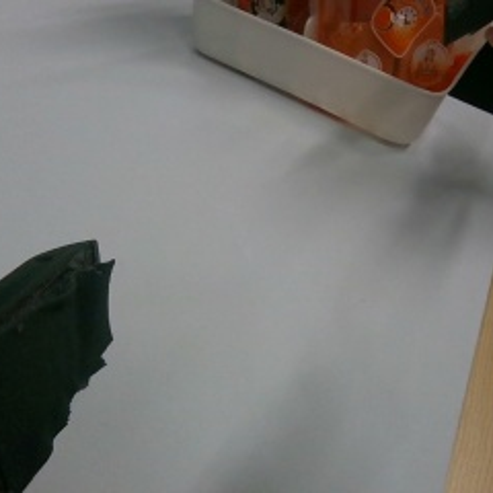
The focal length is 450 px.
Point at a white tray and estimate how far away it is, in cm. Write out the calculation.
Position in the image: (376, 101)
Endpoints: (193, 26), (428, 120)
Span in the image = √((428 − 193)² + (120 − 26)²) = 253 px
Actual span ≈ 20.5 cm
Depth = focal length × actual span ÷ span in the image = 450 × 20.5 ÷ 253 = 36.5 cm
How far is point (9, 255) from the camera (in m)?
0.186
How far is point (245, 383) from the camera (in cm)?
17.3
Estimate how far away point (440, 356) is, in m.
0.211
